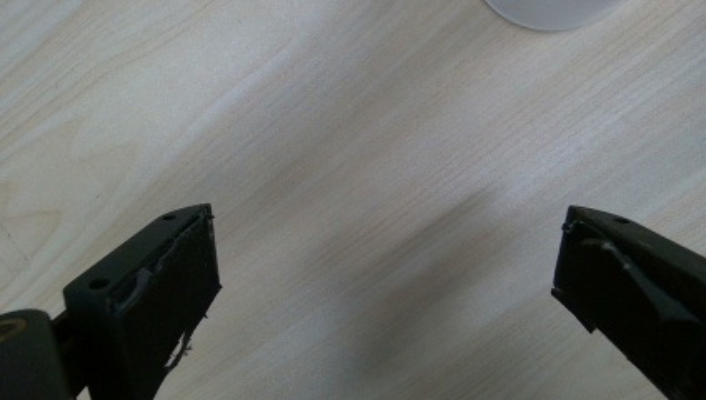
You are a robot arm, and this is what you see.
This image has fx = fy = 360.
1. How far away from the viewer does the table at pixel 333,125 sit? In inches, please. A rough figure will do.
5
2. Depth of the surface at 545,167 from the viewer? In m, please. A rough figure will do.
0.12
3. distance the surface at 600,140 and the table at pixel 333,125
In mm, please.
92
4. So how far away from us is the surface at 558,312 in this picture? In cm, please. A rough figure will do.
13
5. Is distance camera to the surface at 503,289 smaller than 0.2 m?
yes
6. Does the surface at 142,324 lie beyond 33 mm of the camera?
yes
